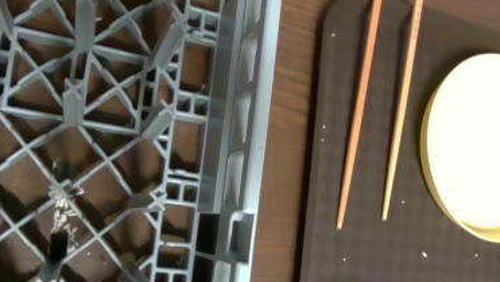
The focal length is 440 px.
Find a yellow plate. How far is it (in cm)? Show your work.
Location: (493, 141)
Edge pixels: (493, 54), (493, 240)
Span in pixels = 240 - 54 = 186 px
True span: about 18.3 cm
Depth = focal length * true span / span in pixels = 440 * 18.3 / 186 = 43.3 cm
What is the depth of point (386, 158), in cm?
40.6
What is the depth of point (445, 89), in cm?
41.7
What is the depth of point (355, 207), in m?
0.39
